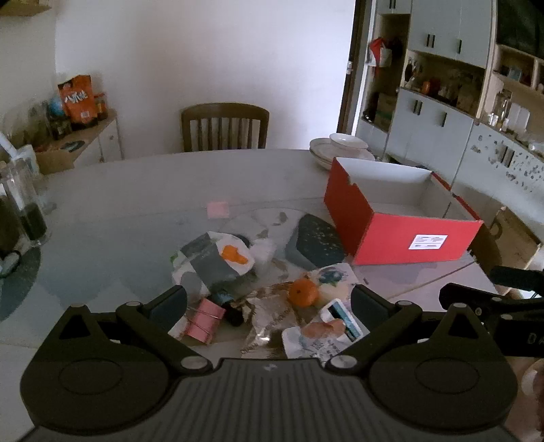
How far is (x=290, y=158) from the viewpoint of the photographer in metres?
0.756

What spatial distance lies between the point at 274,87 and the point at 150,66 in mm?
761

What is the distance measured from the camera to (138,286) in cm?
36.9

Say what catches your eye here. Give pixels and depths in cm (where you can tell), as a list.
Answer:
- open red box [408,243]: 39.7 cm
- dark pouch [315,240]: 46.8 cm
- orange mandarin [303,292]: 33.7 cm
- glass jug [20,204]
- snack packet [323,335]: 30.0 cm
- pink note [218,209]: 53.6 cm

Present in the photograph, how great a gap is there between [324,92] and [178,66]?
3.380 feet

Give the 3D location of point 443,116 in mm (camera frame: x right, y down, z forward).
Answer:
(1372, -922, 1546)

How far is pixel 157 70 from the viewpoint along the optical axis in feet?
3.303

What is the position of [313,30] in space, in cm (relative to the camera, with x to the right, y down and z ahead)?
(27.5, -130.7, 126.8)

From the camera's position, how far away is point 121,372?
5.1cm

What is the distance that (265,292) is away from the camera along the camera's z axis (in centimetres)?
35.7

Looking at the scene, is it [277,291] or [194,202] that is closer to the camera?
[277,291]

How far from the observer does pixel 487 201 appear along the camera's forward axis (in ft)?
4.739

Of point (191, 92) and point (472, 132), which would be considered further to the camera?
point (472, 132)

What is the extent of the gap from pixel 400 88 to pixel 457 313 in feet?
7.767

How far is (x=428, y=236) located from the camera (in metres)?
0.388

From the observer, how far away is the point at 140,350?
0.062 m

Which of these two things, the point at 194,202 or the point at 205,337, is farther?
the point at 194,202

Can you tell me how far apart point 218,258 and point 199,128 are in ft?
3.913
